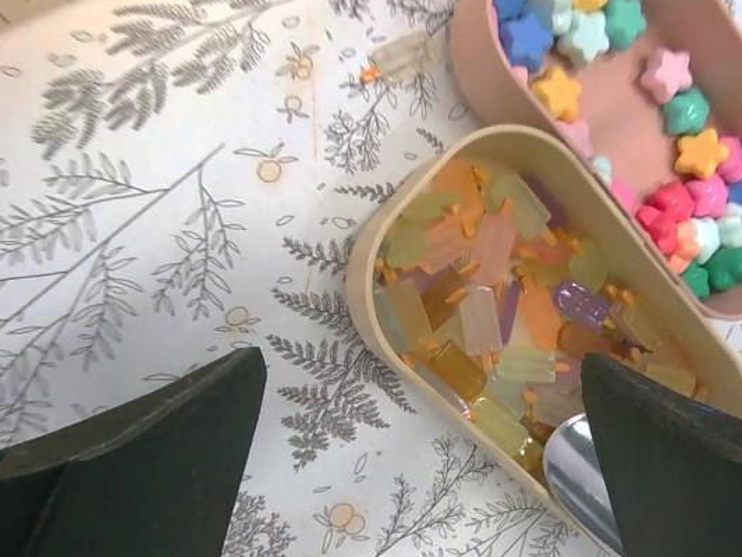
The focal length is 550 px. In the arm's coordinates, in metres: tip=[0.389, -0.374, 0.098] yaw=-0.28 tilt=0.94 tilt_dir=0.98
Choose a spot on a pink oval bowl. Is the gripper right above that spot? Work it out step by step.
Pink oval bowl: at (472, 43)
Where the gripper would land: (382, 352)
Offset right in the picture ≈ 0.036 m
Offset up in the picture ≈ 0.112 m
Picture right, in the arm's axes = (cos(yaw), sin(yaw)) = (cos(-0.28), sin(-0.28)) = (0.961, -0.276)
Picture up, in the arm's axes = (-sin(yaw), cos(yaw)) = (0.276, 0.961)
Move = offset right × picture right + offset up × picture up = 0.036 × (0.961, -0.276) + 0.112 × (0.276, 0.961) = (0.066, 0.098) m
Target = tip + move = (0.389, -0.374) + (0.066, 0.098) = (0.455, -0.276) m
Distance to move = √(0.066² + 0.098²) = 0.118 m
Lined up (within 0.02 m)? 0.118 ≥ 0.02, so no
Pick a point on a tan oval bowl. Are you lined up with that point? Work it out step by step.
Tan oval bowl: at (365, 259)
Where the gripper would land: (382, 352)
Offset right in the picture ≈ -0.006 m
Offset up in the picture ≈ 0.031 m
Picture right, in the arm's axes = (cos(yaw), sin(yaw)) = (cos(-0.28), sin(-0.28)) = (0.961, -0.276)
Picture up, in the arm's axes = (-sin(yaw), cos(yaw)) = (0.276, 0.961)
Move = offset right × picture right + offset up × picture up = -0.006 × (0.961, -0.276) + 0.031 × (0.276, 0.961) = (0.003, 0.031) m
Target = tip + move = (0.389, -0.374) + (0.003, 0.031) = (0.392, -0.343) m
Distance to move = √(0.003² + 0.031²) = 0.031 m
Lined up (within 0.02 m)? 0.031 ≥ 0.02, so no
